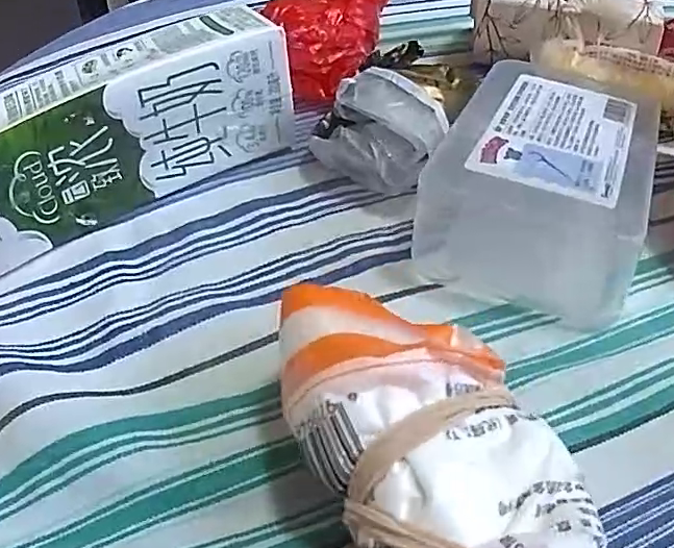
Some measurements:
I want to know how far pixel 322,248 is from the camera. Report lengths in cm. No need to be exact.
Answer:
18
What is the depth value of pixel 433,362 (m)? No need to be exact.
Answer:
0.11
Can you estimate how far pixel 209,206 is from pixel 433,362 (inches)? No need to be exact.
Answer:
5
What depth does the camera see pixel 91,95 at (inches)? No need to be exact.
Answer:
7
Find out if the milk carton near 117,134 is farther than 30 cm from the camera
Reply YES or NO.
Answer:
NO.
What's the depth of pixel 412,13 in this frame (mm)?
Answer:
336
